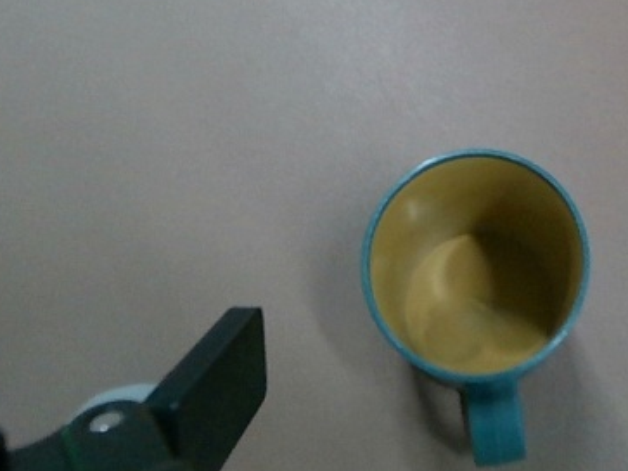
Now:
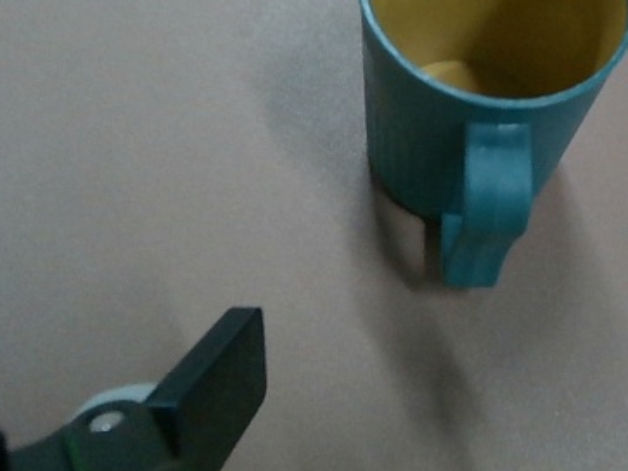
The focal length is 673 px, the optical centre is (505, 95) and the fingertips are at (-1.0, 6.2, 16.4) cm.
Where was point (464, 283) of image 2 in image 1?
[493, 458]
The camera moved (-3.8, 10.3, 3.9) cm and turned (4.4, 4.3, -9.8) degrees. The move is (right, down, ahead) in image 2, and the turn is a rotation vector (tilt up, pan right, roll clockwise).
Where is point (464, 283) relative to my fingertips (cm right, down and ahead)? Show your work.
Match in image 1: (493, 458)
Lens distortion: small
With the camera's turn undone = (493, 458) rotated by (-4.4, -4.3, 9.8) degrees = (371, 518)
Shift in y = 518 - 283 = 235 px
Pixels from centre = 518 - 95 = 423 px
Depth = (focal length * move down - pixels from centre * move ahead) / shift = (673 * 10.3 - 423 * 3.9) / 235 = (6931.9 - 1649.7) / 235 = 5282.2 / 235 = 22.5 cm
Right of the camera = (x - centre x) * depth / focal length = (464 - 505) * 22.5 / 673 = -1.4 cm
Down from the camera = (y - centre y) * depth / focal length = (283 - 95) * 22.5 / 673 = 6.3 cm
From the fingertips = (right, down, depth) - fingertips = (-1.4, 6.3, 22.5) - (-1.0, 6.2, 16.4) = (-0.4, 0.1, 6.1) cm
If I closed now, would that point be between the fingertips? no
